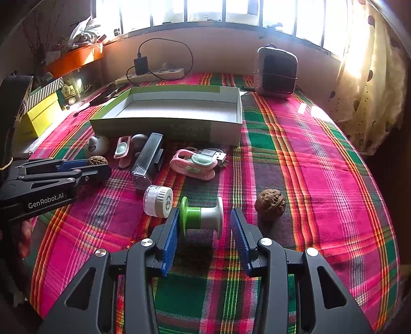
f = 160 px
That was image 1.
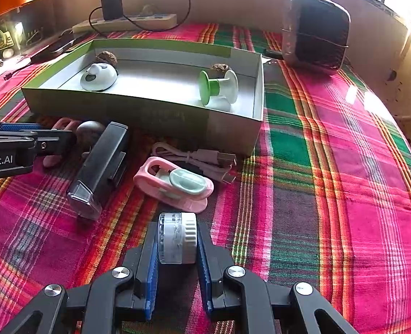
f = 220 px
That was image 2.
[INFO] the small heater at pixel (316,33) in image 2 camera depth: 27 centimeters
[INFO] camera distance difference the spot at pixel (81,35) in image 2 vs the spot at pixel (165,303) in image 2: 27 centimeters
